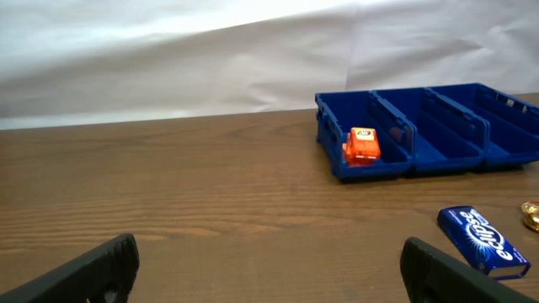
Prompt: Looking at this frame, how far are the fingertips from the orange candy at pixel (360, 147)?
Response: 13.0 in

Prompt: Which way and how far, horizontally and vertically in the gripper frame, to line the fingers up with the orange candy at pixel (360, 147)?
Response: 4.7 in to the right and 3.8 in down

